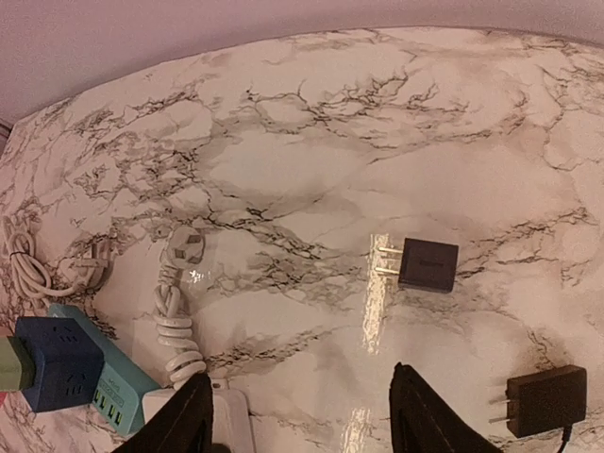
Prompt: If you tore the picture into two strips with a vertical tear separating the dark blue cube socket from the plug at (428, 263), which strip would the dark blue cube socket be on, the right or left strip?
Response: Left

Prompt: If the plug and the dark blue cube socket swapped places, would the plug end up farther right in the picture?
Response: No

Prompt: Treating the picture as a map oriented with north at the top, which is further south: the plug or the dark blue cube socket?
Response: The dark blue cube socket

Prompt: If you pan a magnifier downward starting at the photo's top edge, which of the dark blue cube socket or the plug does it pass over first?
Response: The plug

